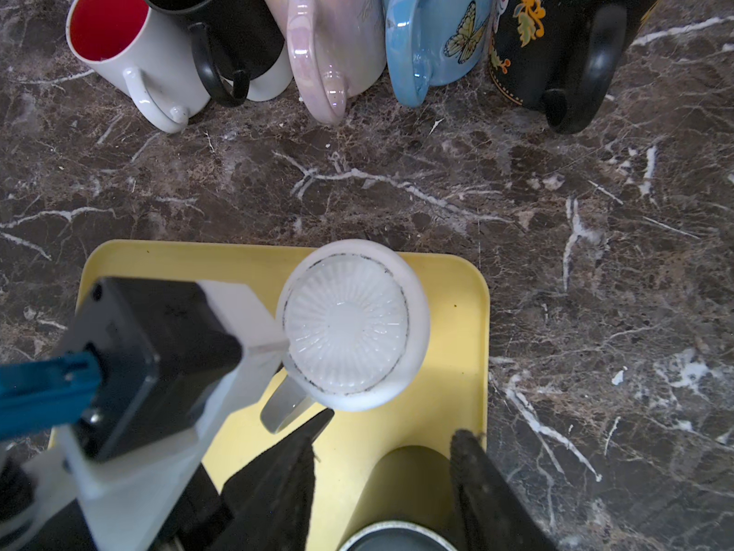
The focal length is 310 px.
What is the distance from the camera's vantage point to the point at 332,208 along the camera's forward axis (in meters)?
0.285

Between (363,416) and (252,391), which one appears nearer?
(252,391)

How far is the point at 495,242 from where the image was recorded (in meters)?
0.248

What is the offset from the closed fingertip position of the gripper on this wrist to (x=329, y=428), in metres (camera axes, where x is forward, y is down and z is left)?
(0.159, 0.067, 0.034)

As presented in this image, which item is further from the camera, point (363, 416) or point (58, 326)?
point (58, 326)

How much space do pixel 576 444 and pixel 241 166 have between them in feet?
1.196

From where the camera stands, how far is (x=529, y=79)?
23.0cm

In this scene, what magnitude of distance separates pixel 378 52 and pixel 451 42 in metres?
0.067

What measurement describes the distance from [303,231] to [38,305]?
29.7 centimetres

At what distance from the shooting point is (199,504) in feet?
0.396

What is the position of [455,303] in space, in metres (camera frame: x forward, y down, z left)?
(0.244, 0.021, -0.072)

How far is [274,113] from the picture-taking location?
1.029 feet

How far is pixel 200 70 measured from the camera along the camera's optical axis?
0.765 ft

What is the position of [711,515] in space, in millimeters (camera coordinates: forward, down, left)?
(193, 150, -230)

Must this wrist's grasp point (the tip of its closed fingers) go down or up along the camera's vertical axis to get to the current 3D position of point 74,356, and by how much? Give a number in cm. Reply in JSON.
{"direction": "up", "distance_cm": 2.9}

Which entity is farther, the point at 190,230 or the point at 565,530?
the point at 190,230

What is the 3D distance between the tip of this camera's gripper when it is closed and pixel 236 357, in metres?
0.050

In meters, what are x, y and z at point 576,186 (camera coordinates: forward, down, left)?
(0.241, -0.068, -0.171)

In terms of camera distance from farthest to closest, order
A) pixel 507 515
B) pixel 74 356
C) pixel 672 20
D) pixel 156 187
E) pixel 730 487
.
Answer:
1. pixel 156 187
2. pixel 672 20
3. pixel 730 487
4. pixel 74 356
5. pixel 507 515

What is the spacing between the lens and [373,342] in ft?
0.552

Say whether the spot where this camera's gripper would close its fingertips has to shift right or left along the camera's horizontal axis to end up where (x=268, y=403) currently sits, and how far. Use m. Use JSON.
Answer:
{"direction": "left", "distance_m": 0.063}

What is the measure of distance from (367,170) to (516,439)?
241mm

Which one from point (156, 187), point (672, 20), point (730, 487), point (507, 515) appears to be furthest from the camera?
point (156, 187)

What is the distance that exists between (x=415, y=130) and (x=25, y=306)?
438mm

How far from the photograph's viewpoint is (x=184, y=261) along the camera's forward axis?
1.004 feet

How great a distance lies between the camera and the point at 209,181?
1.044 ft

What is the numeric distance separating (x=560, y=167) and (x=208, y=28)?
288 mm
